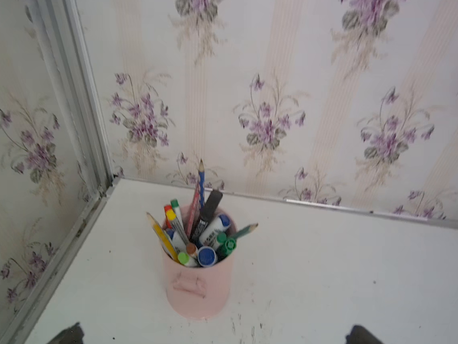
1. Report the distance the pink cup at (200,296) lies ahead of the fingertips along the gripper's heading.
170 mm
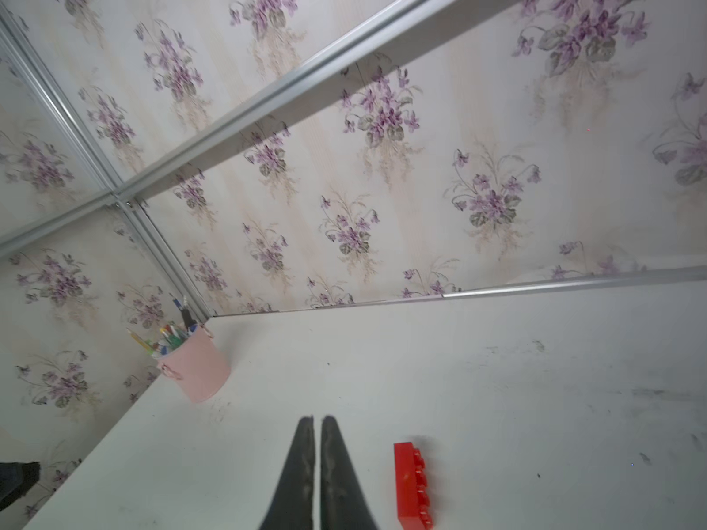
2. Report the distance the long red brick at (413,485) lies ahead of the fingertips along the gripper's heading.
101 mm
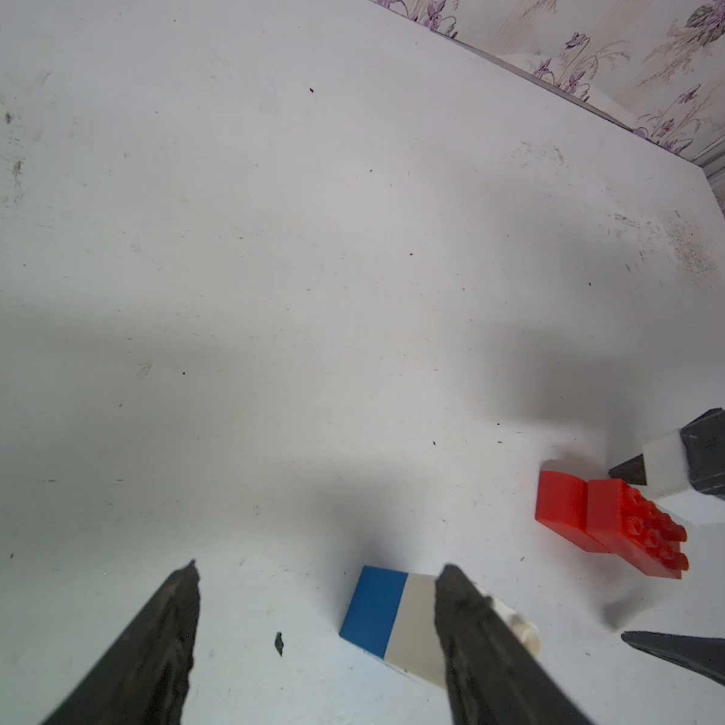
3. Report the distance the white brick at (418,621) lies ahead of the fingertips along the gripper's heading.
32 mm
